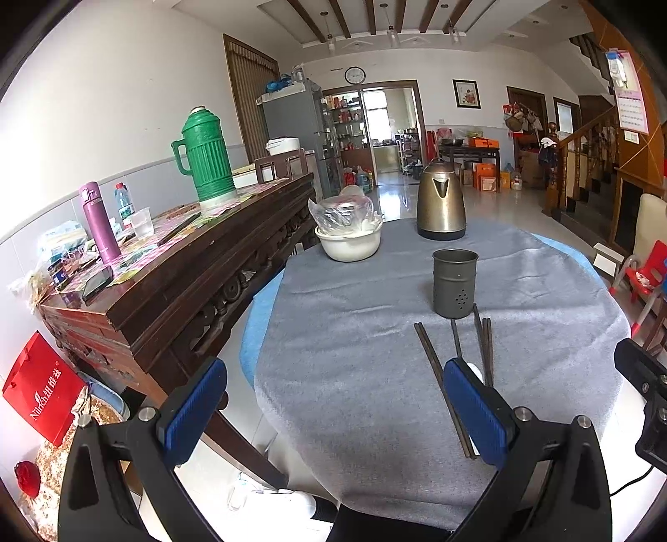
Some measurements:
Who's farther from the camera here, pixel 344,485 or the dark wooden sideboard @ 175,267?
That's the dark wooden sideboard @ 175,267.
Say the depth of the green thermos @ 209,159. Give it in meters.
Roughly 0.61 meters.
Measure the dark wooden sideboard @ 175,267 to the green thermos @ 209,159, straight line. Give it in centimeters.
It's about 43 centimeters.
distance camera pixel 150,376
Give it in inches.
It's 12 inches away.
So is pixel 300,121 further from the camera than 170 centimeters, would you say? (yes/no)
Yes.
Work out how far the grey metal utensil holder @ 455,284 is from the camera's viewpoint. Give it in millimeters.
386 millimeters.
